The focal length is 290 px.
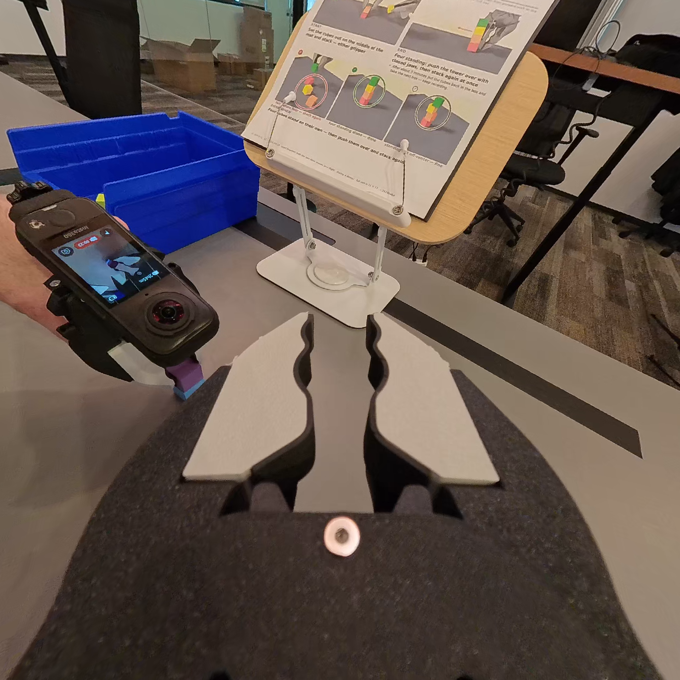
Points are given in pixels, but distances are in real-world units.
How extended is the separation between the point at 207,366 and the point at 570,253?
3170 mm

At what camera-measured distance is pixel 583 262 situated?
2.426 metres

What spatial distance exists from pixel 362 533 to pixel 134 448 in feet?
1.053

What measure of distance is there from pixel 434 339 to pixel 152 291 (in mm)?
392

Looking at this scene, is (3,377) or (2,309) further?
(2,309)

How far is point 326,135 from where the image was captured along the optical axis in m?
0.374

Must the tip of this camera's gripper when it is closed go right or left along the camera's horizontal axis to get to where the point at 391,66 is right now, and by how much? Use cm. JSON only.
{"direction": "right", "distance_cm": 6.4}

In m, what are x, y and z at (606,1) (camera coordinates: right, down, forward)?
(2.354, -2.993, 2.523)

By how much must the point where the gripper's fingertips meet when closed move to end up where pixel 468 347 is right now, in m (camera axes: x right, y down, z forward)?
(0.206, 0.023, 0.315)

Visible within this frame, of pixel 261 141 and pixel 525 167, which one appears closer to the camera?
pixel 261 141

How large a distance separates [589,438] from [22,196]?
1.971 feet

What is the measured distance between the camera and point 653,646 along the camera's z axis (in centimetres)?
25.0

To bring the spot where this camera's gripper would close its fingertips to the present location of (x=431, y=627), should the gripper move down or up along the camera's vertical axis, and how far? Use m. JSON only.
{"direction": "down", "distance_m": 0.051}

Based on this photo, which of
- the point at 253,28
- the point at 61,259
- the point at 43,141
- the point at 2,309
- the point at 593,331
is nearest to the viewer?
the point at 61,259

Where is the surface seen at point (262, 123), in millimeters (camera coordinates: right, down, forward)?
(-108, -300, 395)

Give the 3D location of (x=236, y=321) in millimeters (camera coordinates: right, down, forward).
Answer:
(-150, -27, 413)

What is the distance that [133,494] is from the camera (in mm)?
58

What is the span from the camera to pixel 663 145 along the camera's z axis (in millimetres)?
2794

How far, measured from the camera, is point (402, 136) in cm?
35.0

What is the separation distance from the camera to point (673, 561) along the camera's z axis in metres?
0.299

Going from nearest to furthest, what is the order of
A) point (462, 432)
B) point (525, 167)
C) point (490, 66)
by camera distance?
point (462, 432) < point (490, 66) < point (525, 167)

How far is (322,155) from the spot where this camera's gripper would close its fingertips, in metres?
0.325

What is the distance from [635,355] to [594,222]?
86.65 inches

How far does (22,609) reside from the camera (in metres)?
0.204

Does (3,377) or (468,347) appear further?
(468,347)

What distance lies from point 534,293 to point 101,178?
7.578 feet

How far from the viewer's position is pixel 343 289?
49.2 centimetres
